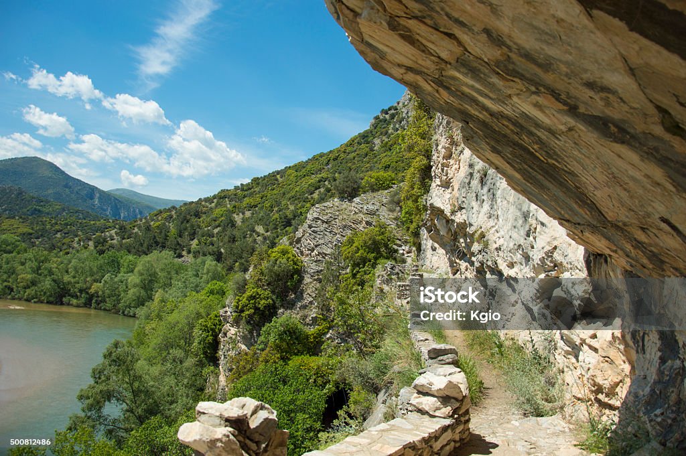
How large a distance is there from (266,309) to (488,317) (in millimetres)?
12997

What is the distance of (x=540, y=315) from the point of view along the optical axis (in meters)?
8.03

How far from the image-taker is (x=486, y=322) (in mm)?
10836

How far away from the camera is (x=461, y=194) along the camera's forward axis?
12.9 meters

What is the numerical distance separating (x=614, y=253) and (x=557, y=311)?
3391 millimetres

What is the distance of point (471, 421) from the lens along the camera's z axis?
264 inches

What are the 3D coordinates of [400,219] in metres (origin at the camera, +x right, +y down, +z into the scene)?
(2.98, -0.45, 21.42)

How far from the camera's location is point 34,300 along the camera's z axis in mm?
55906

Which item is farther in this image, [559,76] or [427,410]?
[427,410]

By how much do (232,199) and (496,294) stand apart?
66.8 meters

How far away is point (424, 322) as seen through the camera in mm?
11227

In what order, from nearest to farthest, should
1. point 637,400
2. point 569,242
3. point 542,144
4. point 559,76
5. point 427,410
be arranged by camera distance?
point 559,76 → point 542,144 → point 637,400 → point 427,410 → point 569,242

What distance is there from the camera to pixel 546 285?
771 centimetres

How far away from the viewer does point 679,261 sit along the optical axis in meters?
3.30

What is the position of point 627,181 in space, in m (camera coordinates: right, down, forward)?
(1.91, -0.31, 2.79)

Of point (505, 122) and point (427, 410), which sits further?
point (427, 410)

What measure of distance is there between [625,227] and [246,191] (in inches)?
2903

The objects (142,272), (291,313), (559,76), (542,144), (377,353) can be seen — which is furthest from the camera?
(142,272)

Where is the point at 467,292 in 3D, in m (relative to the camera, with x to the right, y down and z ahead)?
(3.74, 1.95, 12.46)

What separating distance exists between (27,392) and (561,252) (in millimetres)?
30796

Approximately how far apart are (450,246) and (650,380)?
10461 mm

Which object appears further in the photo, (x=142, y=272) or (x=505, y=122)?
(x=142, y=272)

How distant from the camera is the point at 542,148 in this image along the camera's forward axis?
10.5ft
